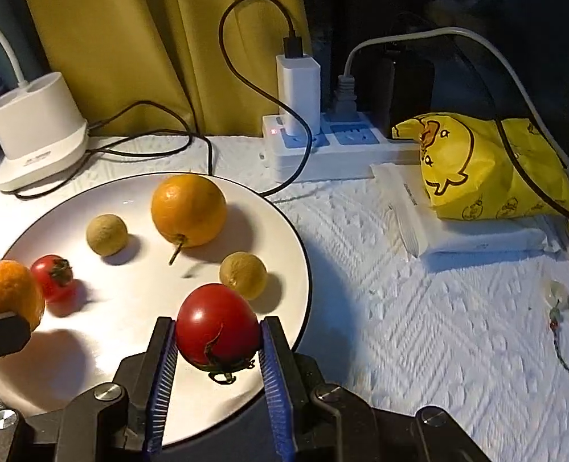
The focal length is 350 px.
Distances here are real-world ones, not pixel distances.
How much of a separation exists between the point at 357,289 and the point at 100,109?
1.000 ft

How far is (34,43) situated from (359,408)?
406 mm

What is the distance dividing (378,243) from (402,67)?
0.129 metres

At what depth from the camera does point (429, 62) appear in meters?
0.228

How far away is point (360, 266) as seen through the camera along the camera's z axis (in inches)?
8.13

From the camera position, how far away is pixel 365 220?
0.235 metres

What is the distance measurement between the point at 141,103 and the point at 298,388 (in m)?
0.328

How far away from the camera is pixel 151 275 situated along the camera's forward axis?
19.0 centimetres

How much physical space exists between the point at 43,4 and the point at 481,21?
441 millimetres

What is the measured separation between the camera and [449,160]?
20.3 centimetres

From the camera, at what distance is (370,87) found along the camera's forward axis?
10.55 inches

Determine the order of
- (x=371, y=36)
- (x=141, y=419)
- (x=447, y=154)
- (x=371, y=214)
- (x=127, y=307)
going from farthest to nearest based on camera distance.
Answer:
1. (x=371, y=36)
2. (x=371, y=214)
3. (x=447, y=154)
4. (x=127, y=307)
5. (x=141, y=419)

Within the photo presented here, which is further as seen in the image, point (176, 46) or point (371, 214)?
point (176, 46)

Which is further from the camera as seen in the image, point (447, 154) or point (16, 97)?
point (16, 97)

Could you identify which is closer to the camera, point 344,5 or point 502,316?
point 502,316

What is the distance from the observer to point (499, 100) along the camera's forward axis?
1.080 feet

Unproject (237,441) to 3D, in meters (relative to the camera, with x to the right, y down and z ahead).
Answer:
(-0.016, 0.090, 0.131)

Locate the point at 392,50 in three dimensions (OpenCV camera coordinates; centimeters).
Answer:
(8.7, -13.3, 23.1)

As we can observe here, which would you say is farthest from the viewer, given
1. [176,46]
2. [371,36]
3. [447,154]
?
[371,36]

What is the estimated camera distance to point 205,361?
105mm

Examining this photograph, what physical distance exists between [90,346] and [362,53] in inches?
10.82

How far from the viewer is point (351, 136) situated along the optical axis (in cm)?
27.1

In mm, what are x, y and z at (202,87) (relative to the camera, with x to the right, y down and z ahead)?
(-71, -132, 295)
